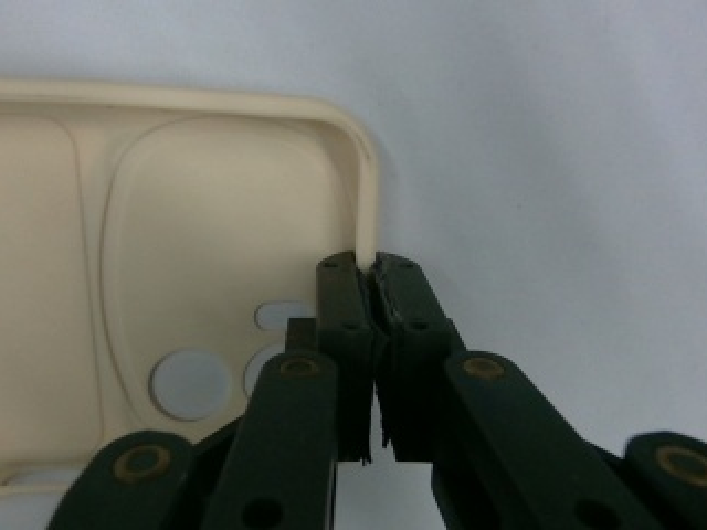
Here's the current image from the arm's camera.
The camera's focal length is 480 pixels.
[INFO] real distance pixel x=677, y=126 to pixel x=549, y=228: 3.9 cm
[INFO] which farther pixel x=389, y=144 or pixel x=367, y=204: pixel x=389, y=144
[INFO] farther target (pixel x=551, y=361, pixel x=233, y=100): pixel x=551, y=361
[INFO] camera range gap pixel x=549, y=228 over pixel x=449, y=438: 4.8 cm
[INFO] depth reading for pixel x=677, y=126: 11.9 cm
